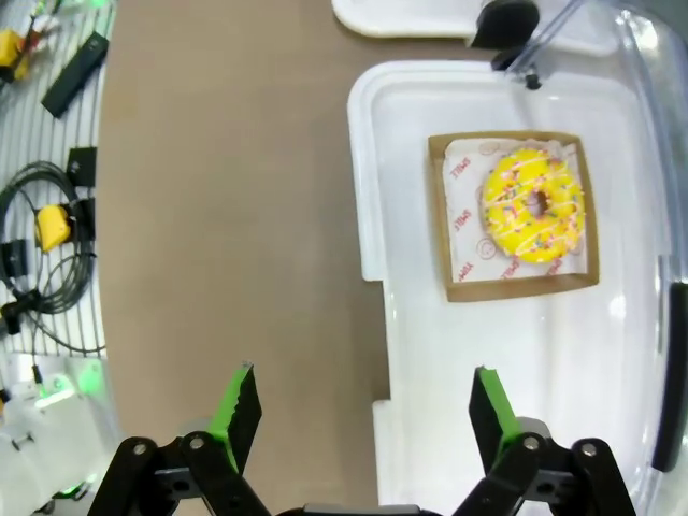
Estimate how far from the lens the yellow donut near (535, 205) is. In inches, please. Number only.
11.2
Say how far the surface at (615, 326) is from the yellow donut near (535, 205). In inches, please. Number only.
6.2
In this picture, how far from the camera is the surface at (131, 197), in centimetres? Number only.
32.7
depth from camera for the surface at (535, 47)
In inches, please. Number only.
9.3
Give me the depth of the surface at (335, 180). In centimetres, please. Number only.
32.3
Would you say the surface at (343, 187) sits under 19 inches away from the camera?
Yes.
